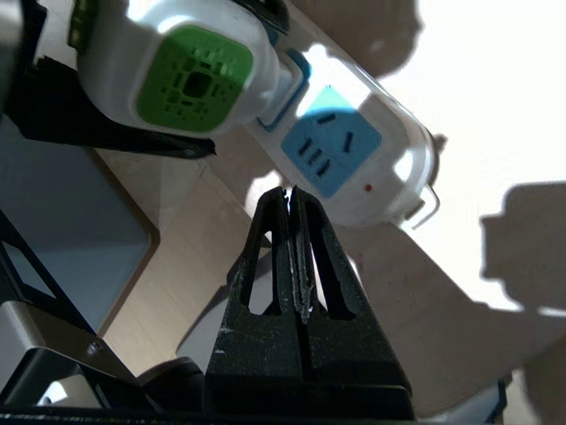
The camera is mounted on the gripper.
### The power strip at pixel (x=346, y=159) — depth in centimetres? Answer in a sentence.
Along the camera's viewing axis, the power strip at pixel (x=346, y=159) is 15.9cm out.

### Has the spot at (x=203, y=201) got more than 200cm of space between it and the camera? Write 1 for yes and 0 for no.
0

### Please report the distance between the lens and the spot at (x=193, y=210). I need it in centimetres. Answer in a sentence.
Seen from the camera, the spot at (x=193, y=210) lies at a depth of 121.6cm.

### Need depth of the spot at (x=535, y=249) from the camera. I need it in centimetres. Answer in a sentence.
The camera is separated from the spot at (x=535, y=249) by 14.8cm.

